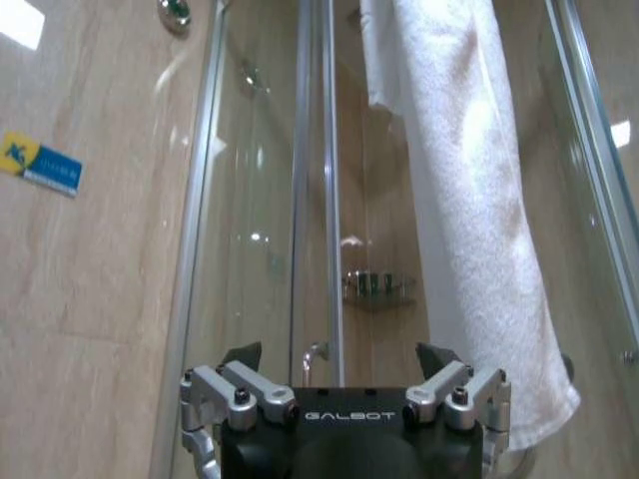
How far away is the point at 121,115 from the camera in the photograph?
2.576 ft

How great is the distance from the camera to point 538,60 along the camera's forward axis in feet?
3.884

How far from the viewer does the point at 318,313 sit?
535 mm

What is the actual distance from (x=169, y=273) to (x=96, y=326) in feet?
0.591

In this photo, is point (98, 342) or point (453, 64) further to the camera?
point (98, 342)

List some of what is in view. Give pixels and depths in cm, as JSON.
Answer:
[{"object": "white towel hanging", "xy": [469, 200], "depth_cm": 34.2}]

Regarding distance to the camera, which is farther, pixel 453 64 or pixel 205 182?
pixel 205 182

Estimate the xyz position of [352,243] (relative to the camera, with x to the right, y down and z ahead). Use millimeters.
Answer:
(134, -1, 1470)

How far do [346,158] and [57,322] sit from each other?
1.173 metres

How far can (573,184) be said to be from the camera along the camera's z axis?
104.7 centimetres

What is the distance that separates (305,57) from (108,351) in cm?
62.5

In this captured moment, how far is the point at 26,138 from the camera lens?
2.116 ft

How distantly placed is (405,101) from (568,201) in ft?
3.026

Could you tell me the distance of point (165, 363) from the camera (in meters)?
0.766

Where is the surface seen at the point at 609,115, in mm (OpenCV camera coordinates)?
(908, -306, 1028)

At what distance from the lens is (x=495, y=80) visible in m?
0.420

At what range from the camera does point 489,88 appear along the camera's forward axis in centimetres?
41.2

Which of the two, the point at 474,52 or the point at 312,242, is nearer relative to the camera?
the point at 474,52
